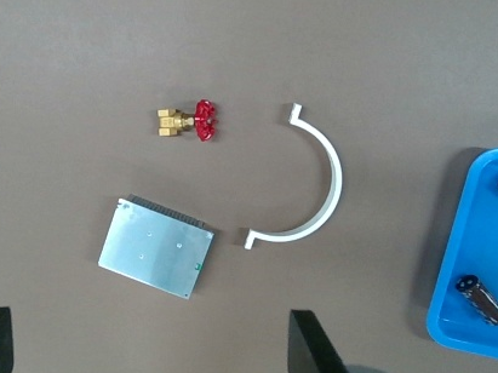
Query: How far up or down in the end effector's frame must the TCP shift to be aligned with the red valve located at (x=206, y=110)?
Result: up: 0.083 meters
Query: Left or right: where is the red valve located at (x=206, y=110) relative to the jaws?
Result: right
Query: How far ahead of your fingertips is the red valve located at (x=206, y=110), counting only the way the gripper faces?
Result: about 0.428 meters
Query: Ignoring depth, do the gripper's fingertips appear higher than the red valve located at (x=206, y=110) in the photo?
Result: no
